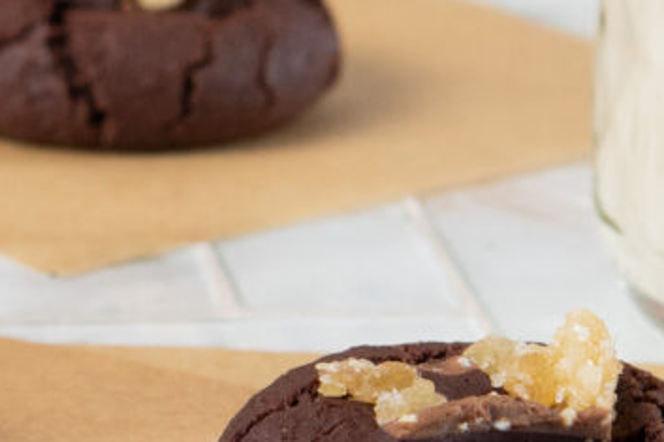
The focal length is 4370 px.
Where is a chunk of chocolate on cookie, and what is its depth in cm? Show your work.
Pixel: (491, 397)
Opposite edges: (322, 394), (614, 386)
Size in pixels = √((614 - 322)² + (394 - 386)²) = 292 px
Actual size ≈ 2.9 cm
Depth = focal length · actual size / size in pixels = 4370 · 2.9 / 292 = 43.4 cm
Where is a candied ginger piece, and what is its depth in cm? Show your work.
Pixel: (555, 365)
Opposite edges: (465, 356), (619, 367)
Size in pixels = √((619 - 465)² + (367 - 356)²) = 154 px
Actual size ≈ 1.5 cm
Depth = focal length · actual size / size in pixels = 4370 · 1.5 / 154 = 42.6 cm
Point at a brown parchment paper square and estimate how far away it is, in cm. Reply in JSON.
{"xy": [106, 205], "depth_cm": 52.8}
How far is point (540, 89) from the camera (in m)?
0.567
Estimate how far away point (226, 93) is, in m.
0.538
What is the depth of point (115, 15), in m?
0.542
